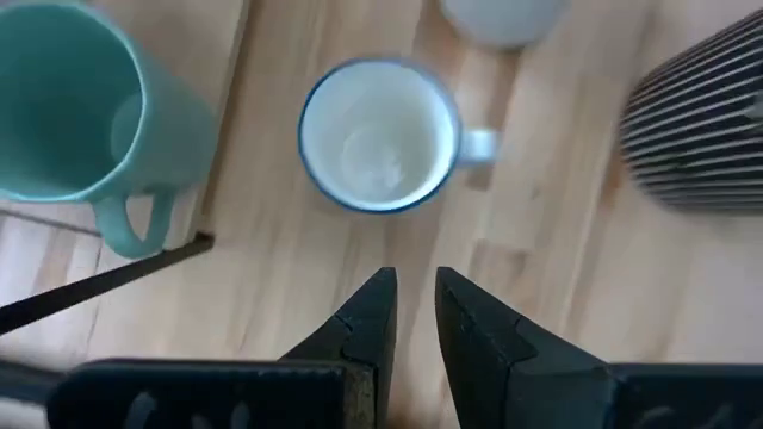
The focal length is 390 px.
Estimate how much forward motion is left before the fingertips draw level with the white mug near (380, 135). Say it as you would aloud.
Two hundred twelve millimetres
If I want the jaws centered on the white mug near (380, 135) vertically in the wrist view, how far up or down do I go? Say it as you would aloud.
Thirteen millimetres up
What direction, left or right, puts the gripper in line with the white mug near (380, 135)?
Left
